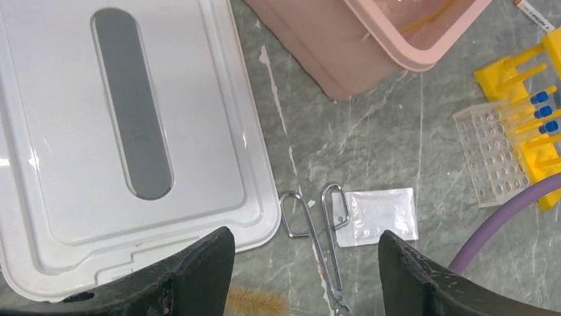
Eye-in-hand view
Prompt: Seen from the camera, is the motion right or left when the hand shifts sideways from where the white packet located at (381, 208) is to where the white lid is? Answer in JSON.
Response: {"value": "left"}

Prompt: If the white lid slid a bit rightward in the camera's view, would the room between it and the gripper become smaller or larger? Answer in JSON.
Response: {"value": "smaller"}

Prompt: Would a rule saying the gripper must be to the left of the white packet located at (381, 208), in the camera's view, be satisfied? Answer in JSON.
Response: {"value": "yes"}

